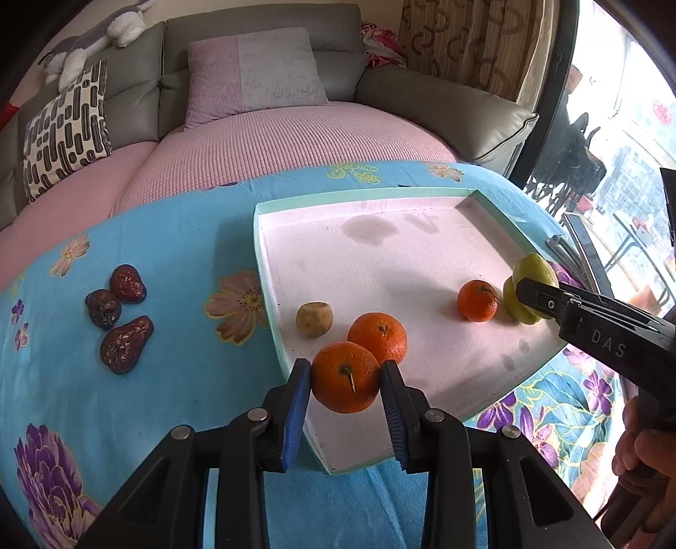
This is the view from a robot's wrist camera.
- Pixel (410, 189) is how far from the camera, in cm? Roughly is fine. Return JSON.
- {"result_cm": 27}
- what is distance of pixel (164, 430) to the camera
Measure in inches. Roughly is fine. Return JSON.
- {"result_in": 5}
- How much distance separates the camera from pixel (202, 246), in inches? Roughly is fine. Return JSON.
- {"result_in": 9}
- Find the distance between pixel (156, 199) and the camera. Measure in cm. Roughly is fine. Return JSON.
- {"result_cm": 31}
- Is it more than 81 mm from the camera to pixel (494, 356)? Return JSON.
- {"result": true}
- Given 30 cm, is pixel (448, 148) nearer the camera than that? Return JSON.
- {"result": false}
